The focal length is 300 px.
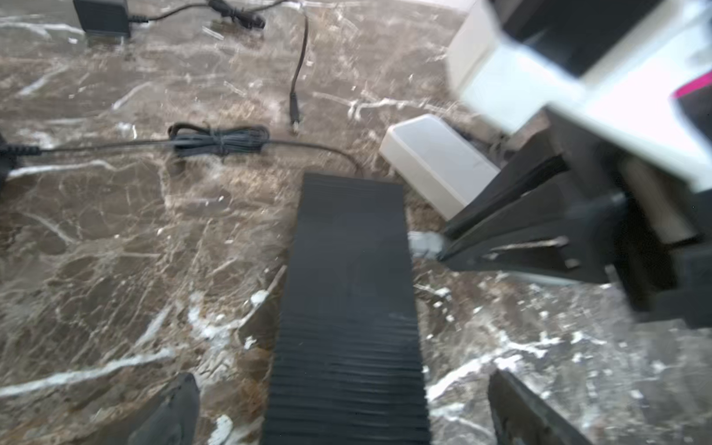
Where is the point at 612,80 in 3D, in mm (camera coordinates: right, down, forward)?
(70, -36, 84)

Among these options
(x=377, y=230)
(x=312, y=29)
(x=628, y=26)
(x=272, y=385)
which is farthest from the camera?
(x=312, y=29)

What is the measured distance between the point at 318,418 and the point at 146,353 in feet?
0.27

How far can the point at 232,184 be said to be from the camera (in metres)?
0.20

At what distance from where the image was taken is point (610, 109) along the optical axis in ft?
0.30

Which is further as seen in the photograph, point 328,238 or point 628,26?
point 328,238

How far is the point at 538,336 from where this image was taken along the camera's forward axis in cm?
20.6

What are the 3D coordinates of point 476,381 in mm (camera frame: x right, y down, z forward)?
(68, 85, 173)

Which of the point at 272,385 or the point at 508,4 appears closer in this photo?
the point at 508,4

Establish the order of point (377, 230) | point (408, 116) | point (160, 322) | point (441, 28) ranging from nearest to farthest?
point (160, 322) < point (377, 230) < point (408, 116) < point (441, 28)

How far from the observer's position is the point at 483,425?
0.523 ft

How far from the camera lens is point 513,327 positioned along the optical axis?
203 millimetres

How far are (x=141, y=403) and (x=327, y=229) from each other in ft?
0.36

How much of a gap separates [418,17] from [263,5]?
304 mm

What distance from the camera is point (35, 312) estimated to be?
0.12 m

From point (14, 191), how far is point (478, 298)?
28.3cm

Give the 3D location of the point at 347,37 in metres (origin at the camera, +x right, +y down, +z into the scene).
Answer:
(-0.013, -0.236, 0.402)

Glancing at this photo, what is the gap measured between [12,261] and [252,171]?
129 mm

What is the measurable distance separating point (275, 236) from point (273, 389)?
0.09 metres

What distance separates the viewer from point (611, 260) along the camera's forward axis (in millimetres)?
139

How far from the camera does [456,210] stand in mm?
236

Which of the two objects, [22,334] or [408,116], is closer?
[22,334]

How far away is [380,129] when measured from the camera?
0.970ft
